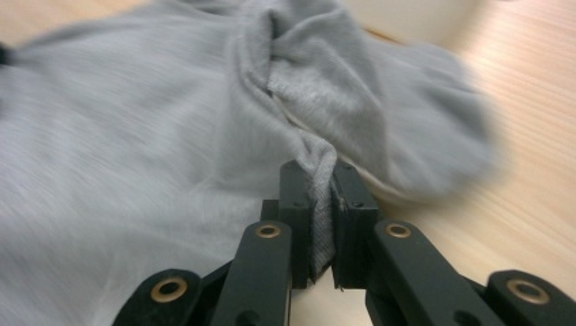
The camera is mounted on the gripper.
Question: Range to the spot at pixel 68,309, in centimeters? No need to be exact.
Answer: 16 cm

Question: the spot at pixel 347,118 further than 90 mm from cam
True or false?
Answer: true

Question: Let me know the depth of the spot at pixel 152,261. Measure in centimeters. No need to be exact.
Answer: 16 cm

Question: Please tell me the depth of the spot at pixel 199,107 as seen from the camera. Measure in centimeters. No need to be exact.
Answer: 22 cm

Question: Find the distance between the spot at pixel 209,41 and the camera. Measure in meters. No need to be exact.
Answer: 0.26 m

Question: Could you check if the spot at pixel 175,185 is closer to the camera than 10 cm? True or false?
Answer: false

